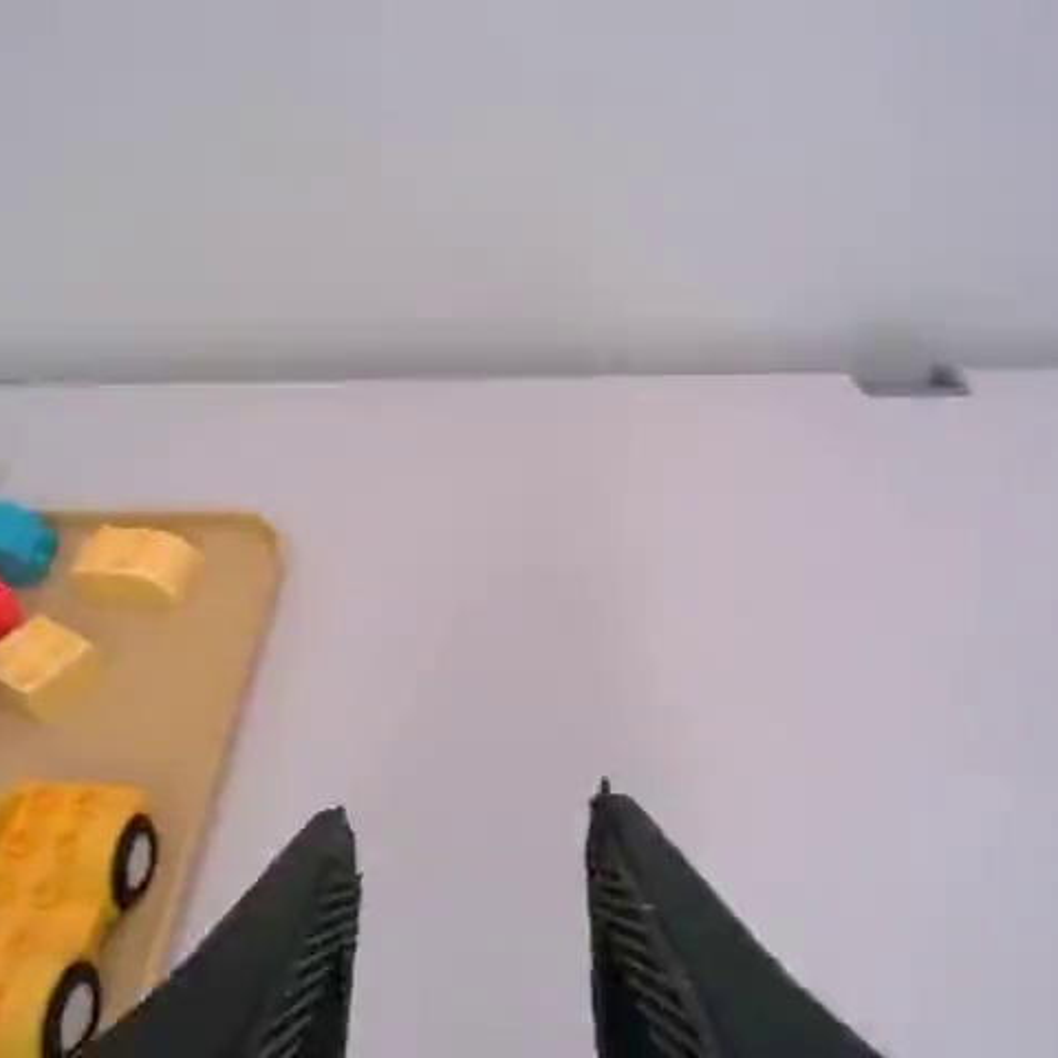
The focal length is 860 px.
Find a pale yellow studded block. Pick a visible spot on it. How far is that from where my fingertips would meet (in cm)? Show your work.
Where the fingertips would meet: pixel (475, 849), depth ≈ 9.5 cm
Pale yellow studded block: pixel (126, 563), depth ≈ 38.7 cm
Forward = object depth − fingertip depth = 38.7 − 9.5 = 29.2 cm
Right of the fingertips ≈ -15.6 cm
Down from the fingertips ≈ -2.3 cm
Straight-line distance = √(forward² + right² + down²) = √(29.2² + (-15.6)² + (-2.3)²) = 33.2 cm
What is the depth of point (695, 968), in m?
0.065
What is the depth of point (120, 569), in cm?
38.3
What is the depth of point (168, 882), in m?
0.285
